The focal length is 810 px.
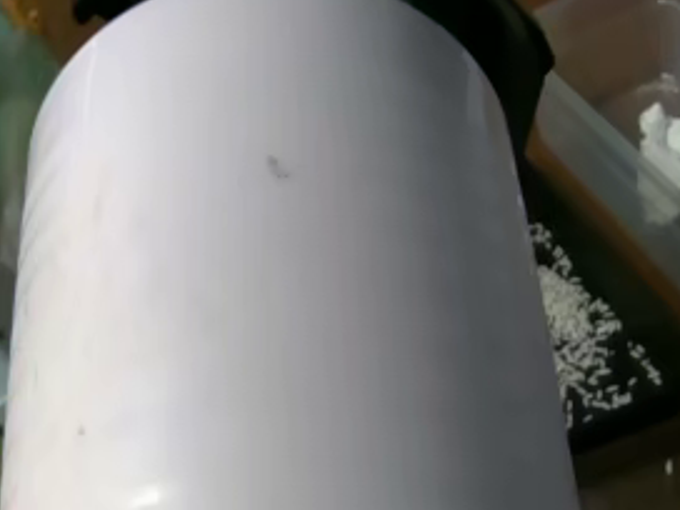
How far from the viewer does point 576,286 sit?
55.9 cm

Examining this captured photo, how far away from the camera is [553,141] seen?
0.64 m

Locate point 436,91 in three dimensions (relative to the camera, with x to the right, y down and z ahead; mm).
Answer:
(11, -19, 99)

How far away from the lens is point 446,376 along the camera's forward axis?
0.252ft

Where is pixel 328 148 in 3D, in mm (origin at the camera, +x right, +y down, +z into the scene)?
(-1, -11, 87)

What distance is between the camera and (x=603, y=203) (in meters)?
0.60

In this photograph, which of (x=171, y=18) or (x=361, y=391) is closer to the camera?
(x=361, y=391)

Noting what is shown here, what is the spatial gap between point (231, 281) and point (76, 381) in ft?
0.06

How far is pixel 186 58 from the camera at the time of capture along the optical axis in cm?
9.4

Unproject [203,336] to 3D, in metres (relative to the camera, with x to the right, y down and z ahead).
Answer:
(-0.013, 0.007, 0.073)

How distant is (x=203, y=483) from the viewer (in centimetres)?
6.6

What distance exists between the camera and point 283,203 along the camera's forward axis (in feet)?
0.27

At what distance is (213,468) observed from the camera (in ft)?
0.22

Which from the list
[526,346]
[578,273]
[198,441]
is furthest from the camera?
[578,273]

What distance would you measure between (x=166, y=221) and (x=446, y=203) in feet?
0.10

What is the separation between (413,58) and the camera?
0.10 m

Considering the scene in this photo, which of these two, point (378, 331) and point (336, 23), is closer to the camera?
point (378, 331)

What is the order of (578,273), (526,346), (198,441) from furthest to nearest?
1. (578,273)
2. (526,346)
3. (198,441)

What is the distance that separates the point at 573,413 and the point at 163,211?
44.8cm

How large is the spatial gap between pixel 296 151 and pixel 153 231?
0.02 m

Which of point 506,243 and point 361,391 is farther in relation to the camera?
point 506,243

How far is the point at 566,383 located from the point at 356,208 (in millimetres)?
453

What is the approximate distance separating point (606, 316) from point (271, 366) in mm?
494
